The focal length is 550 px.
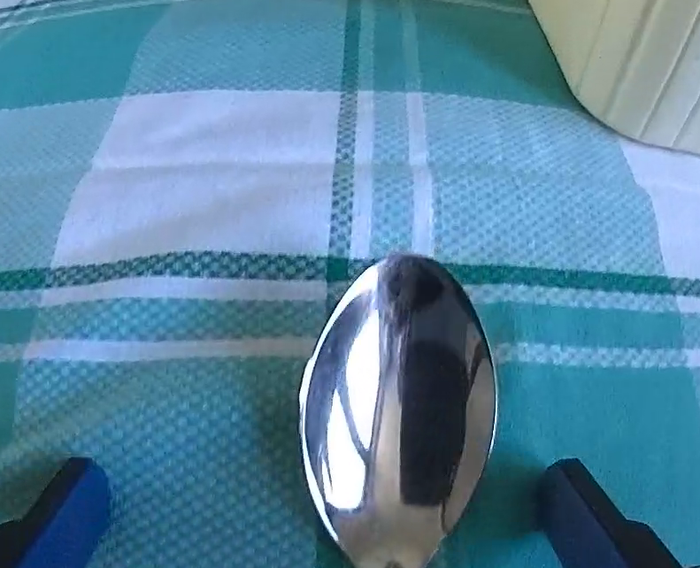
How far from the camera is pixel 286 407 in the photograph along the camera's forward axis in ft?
0.38

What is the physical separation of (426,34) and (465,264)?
0.11 metres

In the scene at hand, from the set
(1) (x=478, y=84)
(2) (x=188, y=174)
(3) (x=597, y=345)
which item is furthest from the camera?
(1) (x=478, y=84)

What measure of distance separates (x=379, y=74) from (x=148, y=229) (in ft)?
0.32

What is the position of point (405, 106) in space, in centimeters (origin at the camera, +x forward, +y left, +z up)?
(17.3, -1.9, 5.9)

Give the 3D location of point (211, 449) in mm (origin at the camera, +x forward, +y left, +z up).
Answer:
(111, 30, -36)

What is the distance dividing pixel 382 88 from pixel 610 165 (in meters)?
0.08

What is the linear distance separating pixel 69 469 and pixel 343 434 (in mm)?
57

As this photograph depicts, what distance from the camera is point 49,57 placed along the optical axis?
191 millimetres

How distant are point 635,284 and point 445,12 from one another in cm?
14.0

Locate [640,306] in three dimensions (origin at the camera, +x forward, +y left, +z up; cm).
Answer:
(13.6, -8.0, -0.5)

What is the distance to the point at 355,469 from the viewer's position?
3.90 inches

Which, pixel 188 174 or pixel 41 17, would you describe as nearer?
pixel 188 174

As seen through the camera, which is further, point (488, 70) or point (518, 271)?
point (488, 70)

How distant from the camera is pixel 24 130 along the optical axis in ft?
0.54

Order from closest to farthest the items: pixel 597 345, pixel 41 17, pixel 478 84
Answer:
pixel 597 345 → pixel 478 84 → pixel 41 17

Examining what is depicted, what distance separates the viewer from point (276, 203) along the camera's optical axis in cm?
14.8

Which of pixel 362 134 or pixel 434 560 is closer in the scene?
pixel 434 560

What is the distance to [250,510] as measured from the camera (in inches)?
4.12

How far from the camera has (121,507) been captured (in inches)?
4.05

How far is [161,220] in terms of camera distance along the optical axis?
0.472 feet

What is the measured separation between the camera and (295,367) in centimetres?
12.2

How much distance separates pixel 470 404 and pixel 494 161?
3.45 inches
